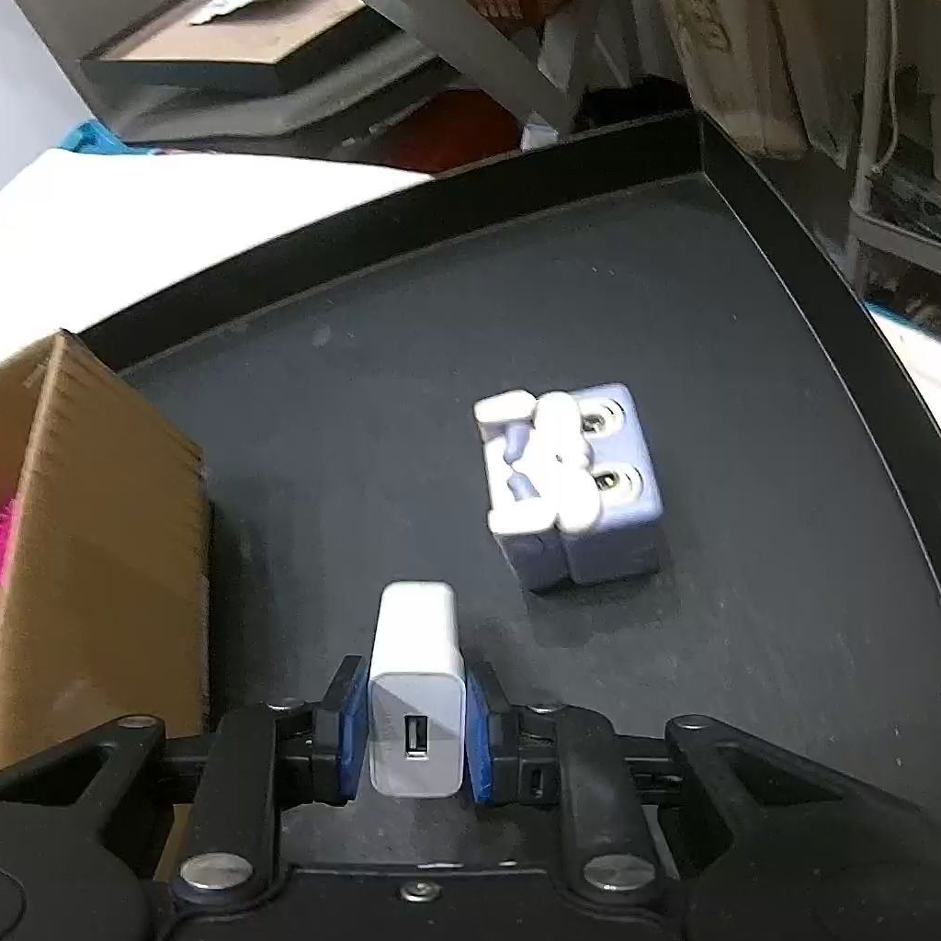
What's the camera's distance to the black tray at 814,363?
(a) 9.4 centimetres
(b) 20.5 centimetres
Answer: (b)
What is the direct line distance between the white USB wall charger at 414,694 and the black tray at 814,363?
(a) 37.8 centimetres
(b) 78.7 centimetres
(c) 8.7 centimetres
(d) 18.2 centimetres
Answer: (d)
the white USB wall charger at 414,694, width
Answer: 1.8 centimetres.
